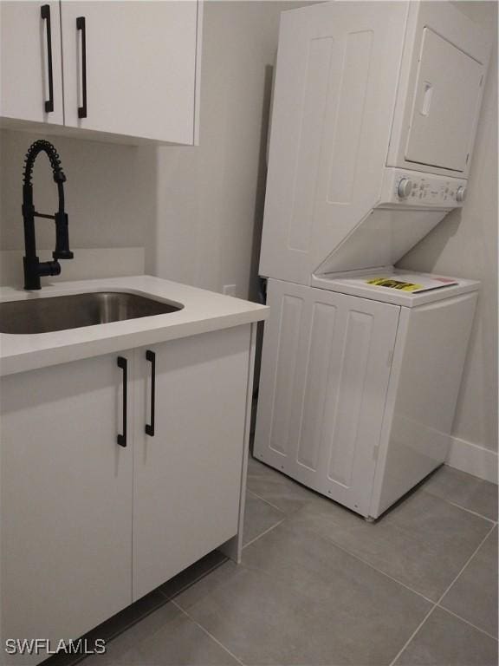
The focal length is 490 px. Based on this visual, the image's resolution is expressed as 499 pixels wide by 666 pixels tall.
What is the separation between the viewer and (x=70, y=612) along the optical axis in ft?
4.13

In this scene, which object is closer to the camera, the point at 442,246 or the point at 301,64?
the point at 301,64

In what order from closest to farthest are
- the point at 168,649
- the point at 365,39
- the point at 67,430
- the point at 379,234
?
the point at 67,430, the point at 168,649, the point at 365,39, the point at 379,234

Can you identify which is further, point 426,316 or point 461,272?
point 461,272

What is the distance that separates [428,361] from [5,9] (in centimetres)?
180

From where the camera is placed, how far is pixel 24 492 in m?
1.08

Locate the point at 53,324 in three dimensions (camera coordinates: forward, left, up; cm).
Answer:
(157, 63, 3)

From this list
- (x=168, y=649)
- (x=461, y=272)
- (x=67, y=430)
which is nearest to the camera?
(x=67, y=430)

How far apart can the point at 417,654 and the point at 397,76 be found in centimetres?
184

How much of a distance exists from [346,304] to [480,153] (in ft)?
3.36

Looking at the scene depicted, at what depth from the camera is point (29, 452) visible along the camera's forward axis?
1062mm

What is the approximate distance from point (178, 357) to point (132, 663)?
870mm

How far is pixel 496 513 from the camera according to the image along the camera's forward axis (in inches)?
87.4

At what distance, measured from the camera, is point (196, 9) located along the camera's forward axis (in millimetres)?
1452

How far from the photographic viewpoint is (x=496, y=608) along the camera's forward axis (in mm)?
1683

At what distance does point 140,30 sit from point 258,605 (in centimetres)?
176

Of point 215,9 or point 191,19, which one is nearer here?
point 191,19

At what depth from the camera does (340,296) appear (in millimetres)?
1973

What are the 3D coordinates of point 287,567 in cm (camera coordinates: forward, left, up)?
(178, -14, -85)

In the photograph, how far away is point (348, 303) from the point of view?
1.95 m

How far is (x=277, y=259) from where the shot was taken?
7.13 feet

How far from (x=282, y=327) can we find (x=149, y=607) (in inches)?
47.3

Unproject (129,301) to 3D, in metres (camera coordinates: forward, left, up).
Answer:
(1.68, 0.41, 0.11)
